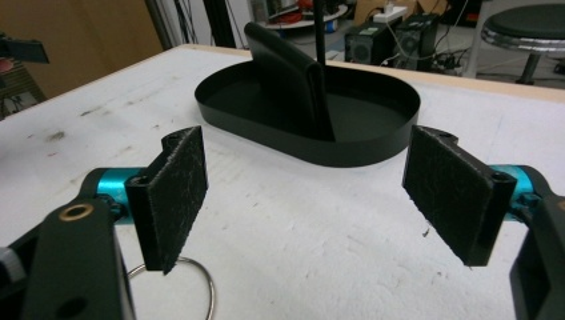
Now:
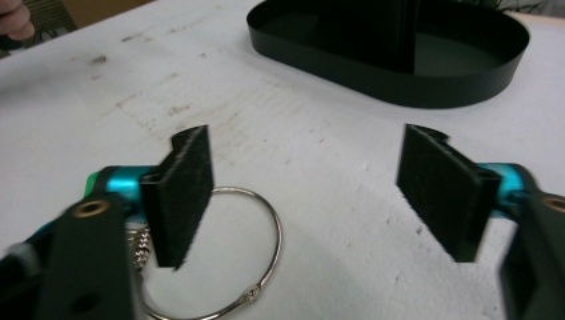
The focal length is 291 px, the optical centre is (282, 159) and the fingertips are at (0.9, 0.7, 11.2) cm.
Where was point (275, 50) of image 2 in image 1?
[220, 120]
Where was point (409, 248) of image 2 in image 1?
[323, 299]
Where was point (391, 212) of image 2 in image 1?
[310, 267]
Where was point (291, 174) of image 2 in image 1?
[227, 238]
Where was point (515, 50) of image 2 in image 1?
[415, 109]
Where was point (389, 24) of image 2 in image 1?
[307, 100]
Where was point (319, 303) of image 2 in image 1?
out of view
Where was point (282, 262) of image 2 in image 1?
out of view
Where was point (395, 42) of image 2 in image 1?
[313, 114]
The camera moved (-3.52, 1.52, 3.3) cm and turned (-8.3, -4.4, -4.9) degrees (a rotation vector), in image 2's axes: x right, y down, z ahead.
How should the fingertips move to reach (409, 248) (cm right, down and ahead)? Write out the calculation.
In image 1: (323, 299)
Lens distortion: small
Corrected for the turn = (323, 299) rotated by (8.3, 4.4, 4.9) degrees = (333, 255)
Shift in x = 333 - 409 = -76 px
Pixels from centre = 333 - 282 = 51 px
Depth = (focal length * move right - pixels from centre * move ahead) / shift = (291 * (-3.52) - 51 * 3.3) / (-76) = (-1024.32 - 168.3) / (-76) = -1192.62 / (-76) = 15.7 cm
Right of the camera = (x - centre x) * depth / focal length = (409 - 282) * 15.7 / 291 = 6.9 cm
Down from the camera = (y - centre y) * depth / focal length = (248 - 159) * 15.7 / 291 = 4.8 cm
From the fingertips = (right, down, depth) - fingertips = (6.9, 4.8, 15.7) - (0.9, 0.7, 11.2) = (6.0, 4.1, 4.5) cm
Would closing now pinch that exact spot? no
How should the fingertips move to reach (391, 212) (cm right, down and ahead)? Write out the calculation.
In image 1: (310, 267)
Lens distortion: small
Corrected for the turn = (310, 267) rotated by (8.3, 4.4, 4.9) degrees = (324, 225)
Shift in x = 324 - 391 = -67 px
Pixels from centre = 324 - 282 = 42 px
Depth = (focal length * move right - pixels from centre * move ahead) / shift = (291 * (-3.52) - 42 * 3.3) / (-67) = (-1024.32 - 138.6) / (-67) = -1162.92 / (-67) = 17.4 cm
Right of the camera = (x - centre x) * depth / focal length = (391 - 282) * 17.4 / 291 = 6.5 cm
Down from the camera = (y - centre y) * depth / focal length = (212 - 159) * 17.4 / 291 = 3.2 cm
From the fingertips = (right, down, depth) - fingertips = (6.5, 3.2, 17.4) - (0.9, 0.7, 11.2) = (5.6, 2.5, 6.2) cm
Would closing now pinch that exact spot? no
